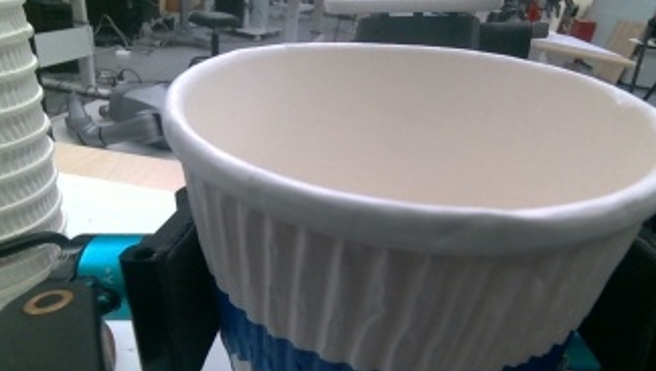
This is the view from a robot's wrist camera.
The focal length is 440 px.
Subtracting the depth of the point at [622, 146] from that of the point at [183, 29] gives 377.6 centimeters.
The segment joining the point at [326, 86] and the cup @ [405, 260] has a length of 7.3 centimeters.
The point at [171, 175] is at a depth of 57.3 centimeters.
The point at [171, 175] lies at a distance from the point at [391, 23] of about 48.3 centimeters.
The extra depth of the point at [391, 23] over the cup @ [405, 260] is 9.9 centimeters.
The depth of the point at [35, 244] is 22.0 centimeters.
